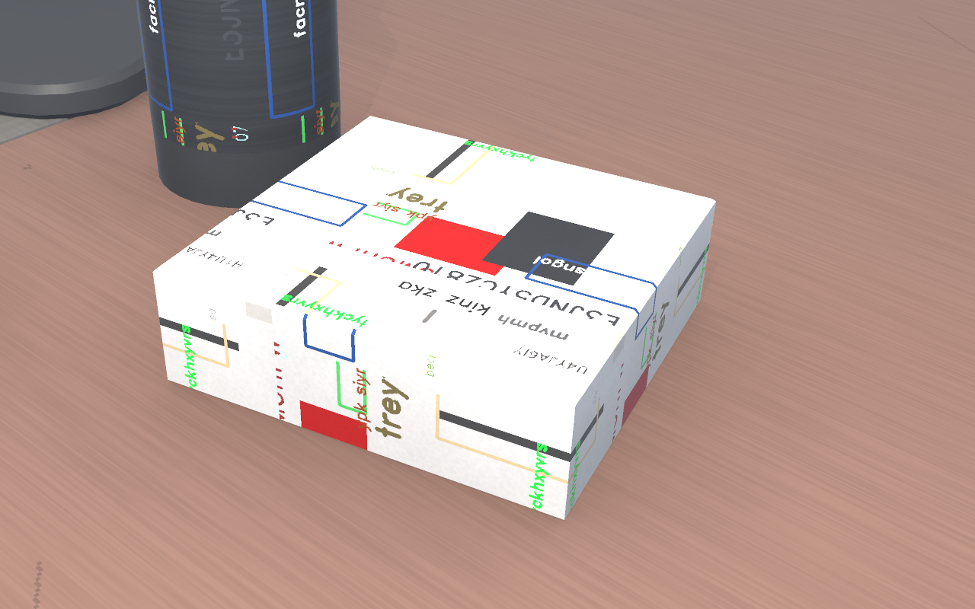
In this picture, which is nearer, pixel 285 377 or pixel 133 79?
pixel 285 377

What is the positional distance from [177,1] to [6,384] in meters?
0.093

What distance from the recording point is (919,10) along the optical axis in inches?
17.07

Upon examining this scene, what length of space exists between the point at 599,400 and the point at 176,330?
81mm

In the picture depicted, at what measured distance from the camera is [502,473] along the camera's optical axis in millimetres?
206

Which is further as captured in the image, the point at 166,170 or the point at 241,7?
the point at 166,170

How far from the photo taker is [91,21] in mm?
365

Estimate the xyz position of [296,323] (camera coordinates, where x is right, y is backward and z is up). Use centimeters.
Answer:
(-3.3, -21.0, -0.3)

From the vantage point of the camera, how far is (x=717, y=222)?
0.296 meters

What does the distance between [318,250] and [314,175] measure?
3.1 cm

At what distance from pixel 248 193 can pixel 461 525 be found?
12.1 cm

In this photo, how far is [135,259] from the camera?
0.272m

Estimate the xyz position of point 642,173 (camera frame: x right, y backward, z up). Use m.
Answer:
(0.041, -0.316, 0.035)

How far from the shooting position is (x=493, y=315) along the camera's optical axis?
210 millimetres

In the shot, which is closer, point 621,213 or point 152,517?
point 152,517

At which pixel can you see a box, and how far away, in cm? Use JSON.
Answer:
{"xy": [442, 305], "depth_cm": 21.2}

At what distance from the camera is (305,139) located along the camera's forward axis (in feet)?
0.954

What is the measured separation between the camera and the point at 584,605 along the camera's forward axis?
19.0cm
